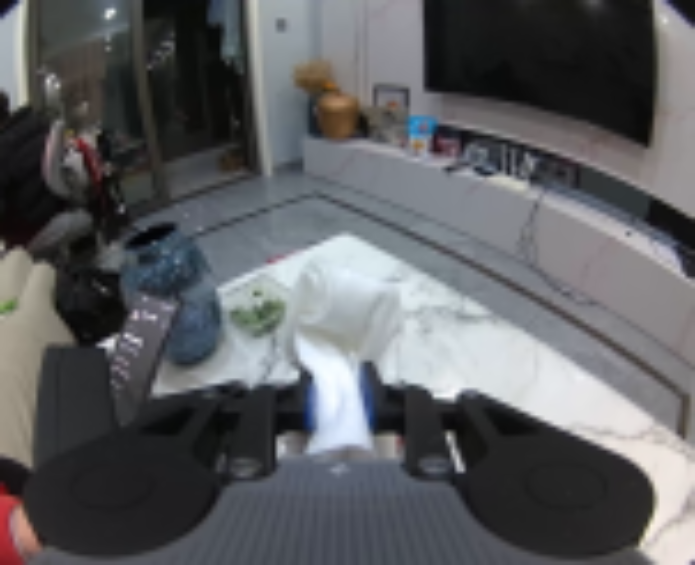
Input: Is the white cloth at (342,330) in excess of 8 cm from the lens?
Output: yes
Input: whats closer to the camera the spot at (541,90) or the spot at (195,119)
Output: The nearer one is the spot at (541,90).
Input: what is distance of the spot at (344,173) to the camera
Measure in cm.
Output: I'd estimate 200.4 cm.
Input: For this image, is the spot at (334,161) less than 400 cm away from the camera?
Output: yes
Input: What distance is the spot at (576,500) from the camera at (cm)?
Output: Estimated at 3.7 cm.
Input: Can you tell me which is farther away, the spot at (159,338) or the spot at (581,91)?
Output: That would be the spot at (581,91).
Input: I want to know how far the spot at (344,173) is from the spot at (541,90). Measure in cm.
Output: The distance is about 131.8 cm.
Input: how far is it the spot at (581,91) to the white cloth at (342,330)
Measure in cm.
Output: I'd say 144.8 cm.
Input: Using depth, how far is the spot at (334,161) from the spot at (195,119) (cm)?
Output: Around 136.1 cm.
